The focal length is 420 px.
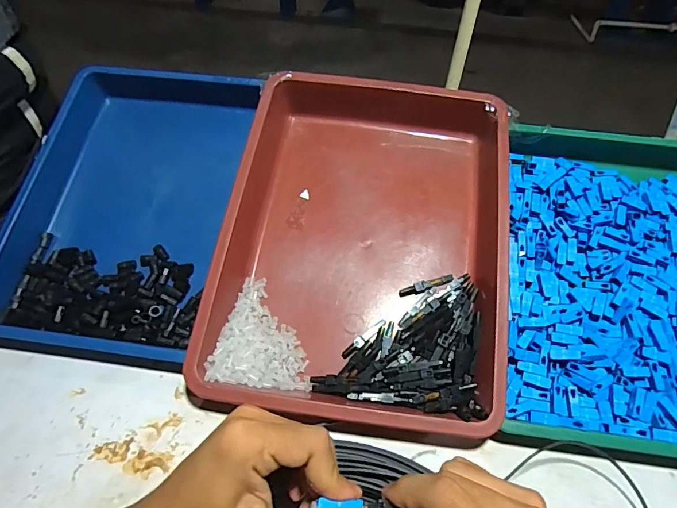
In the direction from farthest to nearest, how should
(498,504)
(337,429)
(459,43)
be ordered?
(459,43)
(337,429)
(498,504)

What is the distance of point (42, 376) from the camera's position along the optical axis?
40.1cm

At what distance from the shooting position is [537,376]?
36.5cm

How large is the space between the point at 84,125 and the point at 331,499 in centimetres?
49.5

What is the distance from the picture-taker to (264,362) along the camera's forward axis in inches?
15.27

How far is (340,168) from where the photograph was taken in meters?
0.485

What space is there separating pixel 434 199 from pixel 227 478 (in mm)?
346

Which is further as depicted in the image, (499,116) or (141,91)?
(141,91)

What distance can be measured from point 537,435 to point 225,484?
0.249 m

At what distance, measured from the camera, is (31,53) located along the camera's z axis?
47.6 cm

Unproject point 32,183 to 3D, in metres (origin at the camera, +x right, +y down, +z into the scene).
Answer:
(-0.319, -0.074, 0.461)

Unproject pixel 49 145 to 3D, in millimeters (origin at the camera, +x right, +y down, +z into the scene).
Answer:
(-312, -118, 475)

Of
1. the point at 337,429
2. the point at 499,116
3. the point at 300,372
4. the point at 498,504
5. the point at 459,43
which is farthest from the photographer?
the point at 459,43

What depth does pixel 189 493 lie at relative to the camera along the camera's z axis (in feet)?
0.722

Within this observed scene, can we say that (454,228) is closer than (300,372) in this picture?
No

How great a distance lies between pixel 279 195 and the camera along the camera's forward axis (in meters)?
0.465

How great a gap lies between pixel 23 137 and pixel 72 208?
0.084 m

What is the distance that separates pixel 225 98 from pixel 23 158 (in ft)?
0.722

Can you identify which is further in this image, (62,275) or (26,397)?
(62,275)

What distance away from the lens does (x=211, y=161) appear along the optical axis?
494 mm

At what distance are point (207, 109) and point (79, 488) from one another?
0.393m

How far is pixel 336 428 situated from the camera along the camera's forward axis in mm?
356

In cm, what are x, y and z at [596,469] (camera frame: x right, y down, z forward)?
(21.6, 18.0, 34.4)
